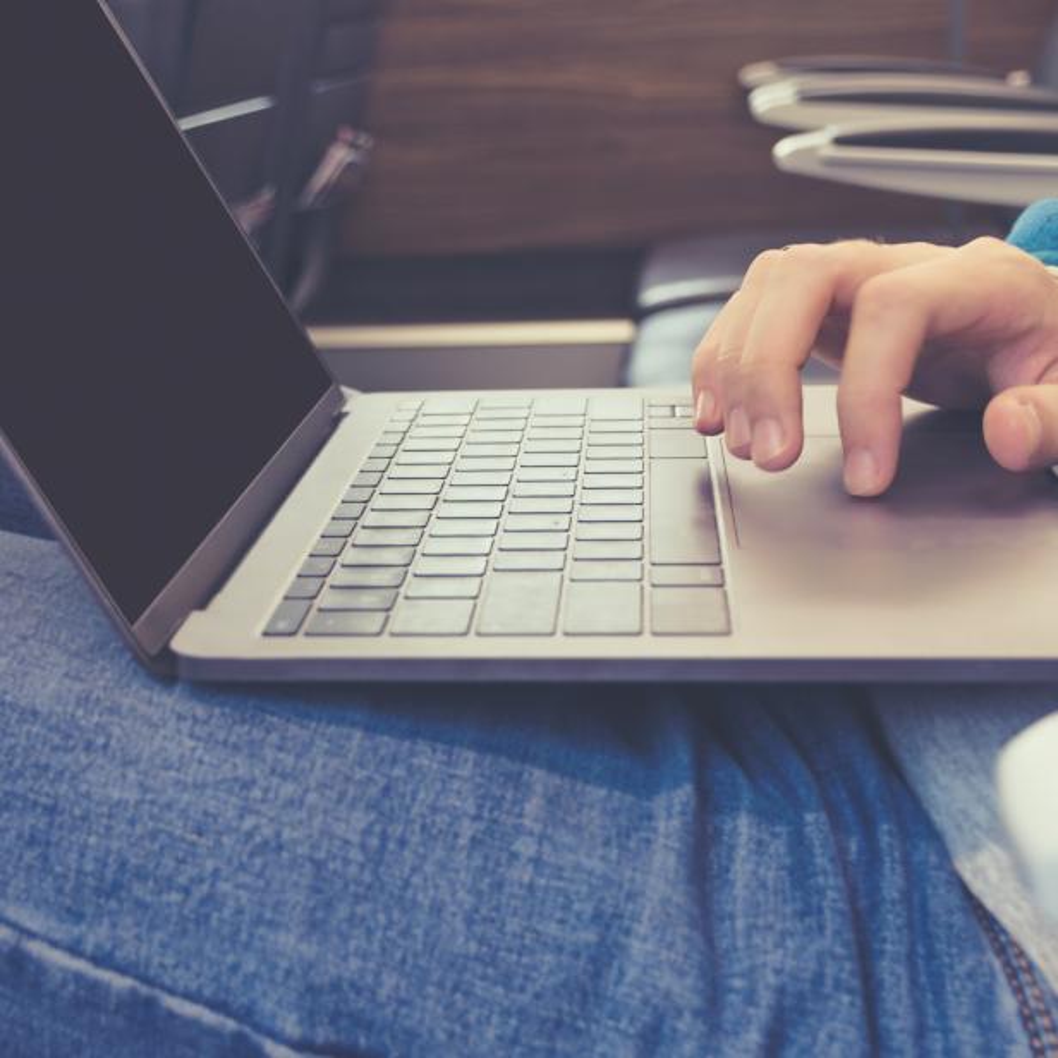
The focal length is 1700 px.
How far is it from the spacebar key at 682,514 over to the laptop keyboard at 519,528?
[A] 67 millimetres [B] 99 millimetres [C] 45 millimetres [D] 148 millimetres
C

